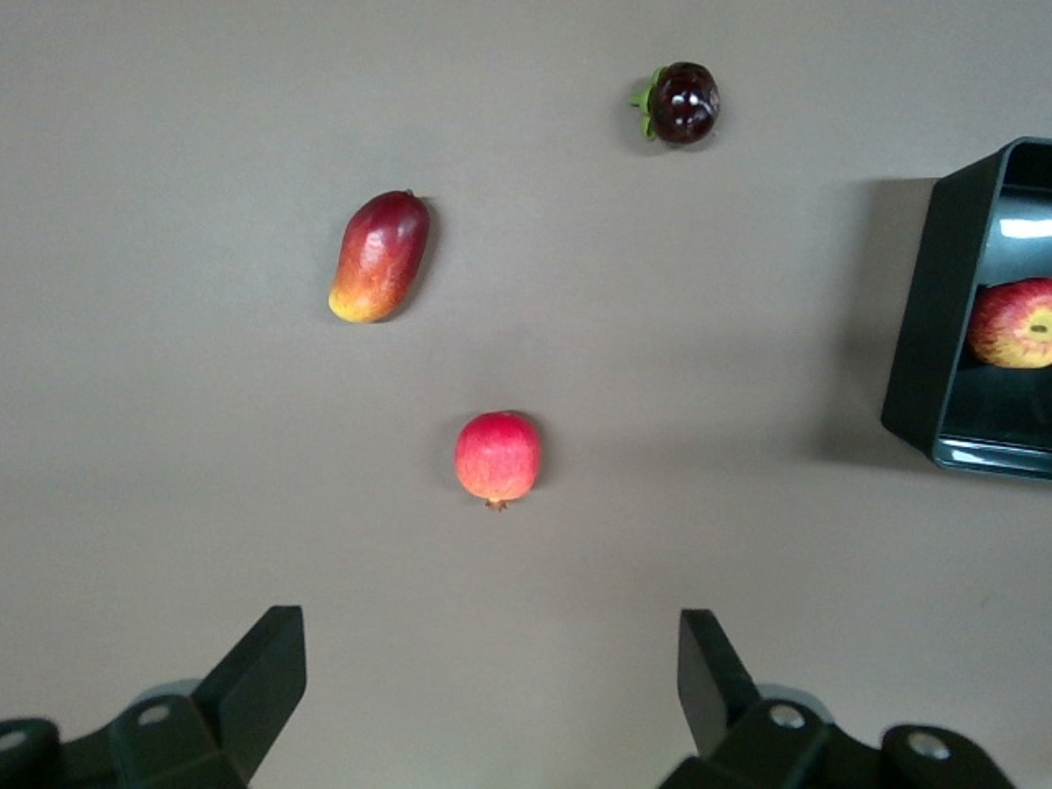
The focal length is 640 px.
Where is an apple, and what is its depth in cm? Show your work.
Position in the image: (1016, 321)
Edge pixels: (1009, 283), (1009, 367)
Size in the image = 367 - 283 = 84 px
Actual size ≈ 6.7 cm
Depth = focal length × actual size / size in the image = 640 × 6.7 / 84 = 51.0 cm
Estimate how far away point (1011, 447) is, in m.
0.574
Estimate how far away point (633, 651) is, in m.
0.634
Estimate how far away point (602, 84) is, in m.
0.543
